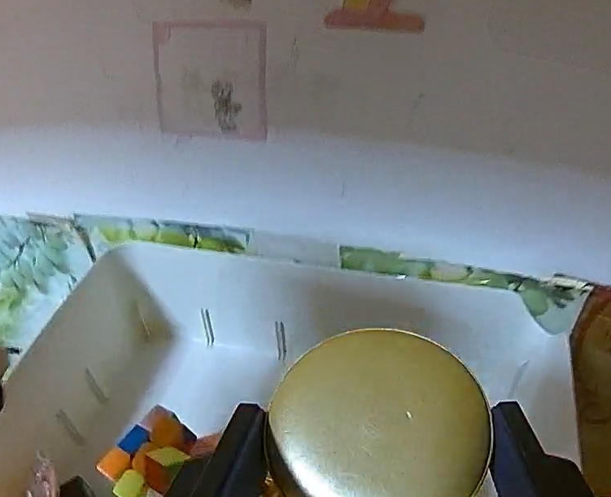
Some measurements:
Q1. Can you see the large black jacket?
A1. Nope.

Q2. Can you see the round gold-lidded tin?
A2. Yep.

